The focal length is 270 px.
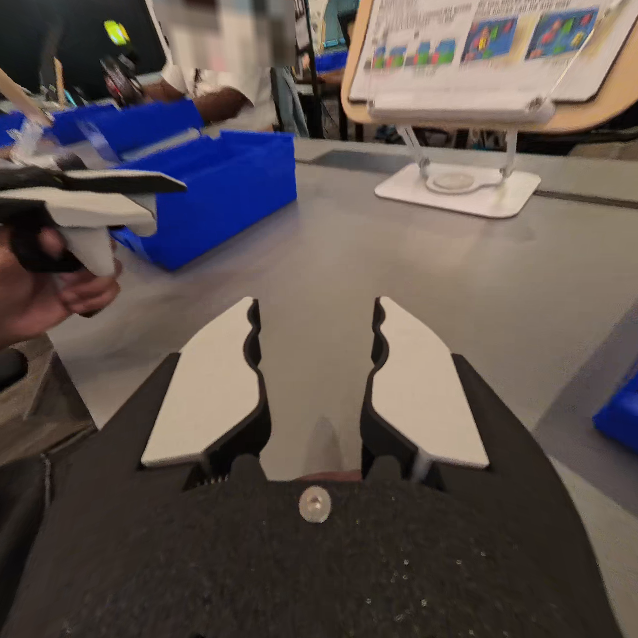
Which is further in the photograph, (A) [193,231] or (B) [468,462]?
(A) [193,231]

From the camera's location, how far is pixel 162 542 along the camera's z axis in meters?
0.044

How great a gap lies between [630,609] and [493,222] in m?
0.371

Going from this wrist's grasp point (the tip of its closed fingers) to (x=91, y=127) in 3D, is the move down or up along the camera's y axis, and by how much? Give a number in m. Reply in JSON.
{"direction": "up", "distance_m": 0.506}

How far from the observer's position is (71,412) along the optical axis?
573mm

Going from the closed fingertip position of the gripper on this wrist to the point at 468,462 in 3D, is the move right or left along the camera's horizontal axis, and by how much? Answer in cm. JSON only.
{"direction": "right", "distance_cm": 3.4}

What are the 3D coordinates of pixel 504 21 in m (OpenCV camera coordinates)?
(0.192, -0.308, 0.277)

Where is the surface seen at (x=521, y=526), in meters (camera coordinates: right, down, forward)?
(0.038, 0.039, 0.050)

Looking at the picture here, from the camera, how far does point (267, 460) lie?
191 mm

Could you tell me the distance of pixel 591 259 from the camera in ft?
0.954

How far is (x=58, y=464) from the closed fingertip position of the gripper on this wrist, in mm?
344

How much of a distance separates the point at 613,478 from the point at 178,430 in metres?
0.239

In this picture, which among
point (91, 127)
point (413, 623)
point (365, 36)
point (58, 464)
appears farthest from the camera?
point (91, 127)

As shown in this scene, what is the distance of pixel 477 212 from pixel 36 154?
164.0cm

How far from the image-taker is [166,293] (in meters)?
0.350

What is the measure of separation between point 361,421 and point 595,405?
216 millimetres

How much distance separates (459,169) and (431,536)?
1.947 ft

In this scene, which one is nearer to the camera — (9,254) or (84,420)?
(9,254)

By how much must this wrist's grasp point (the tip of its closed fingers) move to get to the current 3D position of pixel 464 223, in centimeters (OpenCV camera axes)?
(20.5, -12.5, 23.2)

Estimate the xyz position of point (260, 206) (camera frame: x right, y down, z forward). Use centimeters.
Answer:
(-9.8, -18.9, 44.9)

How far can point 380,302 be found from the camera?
0.119 m

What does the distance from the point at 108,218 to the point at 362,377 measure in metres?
0.215

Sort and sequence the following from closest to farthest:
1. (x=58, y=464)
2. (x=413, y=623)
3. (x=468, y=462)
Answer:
(x=413, y=623)
(x=468, y=462)
(x=58, y=464)

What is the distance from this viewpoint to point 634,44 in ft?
0.756

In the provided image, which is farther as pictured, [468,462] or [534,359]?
[534,359]

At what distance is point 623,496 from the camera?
153 millimetres

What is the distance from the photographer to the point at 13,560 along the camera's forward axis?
21.3 centimetres
